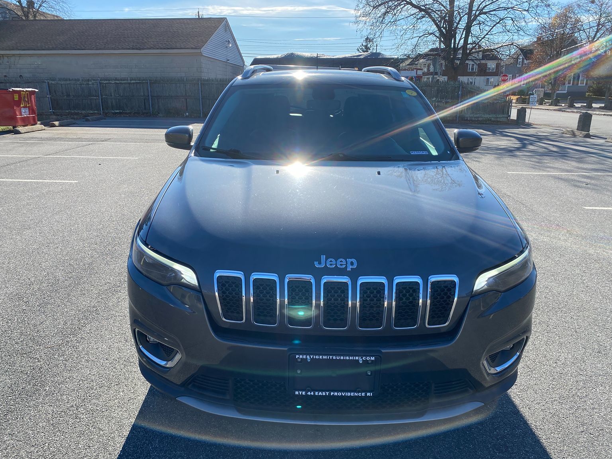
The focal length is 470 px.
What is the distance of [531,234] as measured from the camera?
5454mm

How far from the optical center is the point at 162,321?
2.02m

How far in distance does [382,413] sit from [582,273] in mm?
3347

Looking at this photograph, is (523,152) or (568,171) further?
(523,152)

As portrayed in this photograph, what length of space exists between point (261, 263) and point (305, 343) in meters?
0.38

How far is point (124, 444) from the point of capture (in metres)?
2.23

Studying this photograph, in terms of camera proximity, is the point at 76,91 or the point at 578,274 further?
the point at 76,91

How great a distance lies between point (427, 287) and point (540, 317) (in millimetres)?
2091

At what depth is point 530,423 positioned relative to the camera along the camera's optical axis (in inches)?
95.4

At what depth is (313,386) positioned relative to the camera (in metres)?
1.92

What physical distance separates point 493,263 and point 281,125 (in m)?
1.90

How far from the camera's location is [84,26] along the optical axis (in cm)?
3112

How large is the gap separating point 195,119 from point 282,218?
864 inches

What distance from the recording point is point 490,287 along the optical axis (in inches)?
79.2

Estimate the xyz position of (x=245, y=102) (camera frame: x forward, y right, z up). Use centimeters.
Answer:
(358, -46, 97)

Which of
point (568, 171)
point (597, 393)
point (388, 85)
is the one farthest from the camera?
point (568, 171)

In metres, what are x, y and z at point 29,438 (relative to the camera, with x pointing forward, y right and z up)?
(2.25, -1.32, -1.00)

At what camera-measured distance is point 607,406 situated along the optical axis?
2552mm

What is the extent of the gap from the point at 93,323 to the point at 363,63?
55.1 feet

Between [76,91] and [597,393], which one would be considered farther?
[76,91]

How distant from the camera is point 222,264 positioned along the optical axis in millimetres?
1957

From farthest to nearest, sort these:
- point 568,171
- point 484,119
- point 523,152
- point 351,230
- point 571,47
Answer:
point 571,47 > point 484,119 > point 523,152 > point 568,171 > point 351,230

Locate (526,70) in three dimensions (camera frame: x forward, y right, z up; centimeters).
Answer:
(6556, 3058, 2200)
